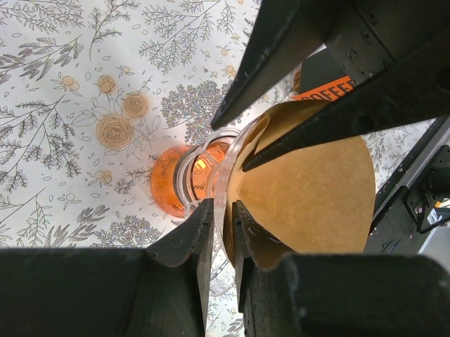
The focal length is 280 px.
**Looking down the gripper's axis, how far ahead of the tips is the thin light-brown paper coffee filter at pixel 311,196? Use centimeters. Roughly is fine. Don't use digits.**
Two centimetres.

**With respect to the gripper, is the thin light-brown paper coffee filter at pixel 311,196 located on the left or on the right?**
Right.

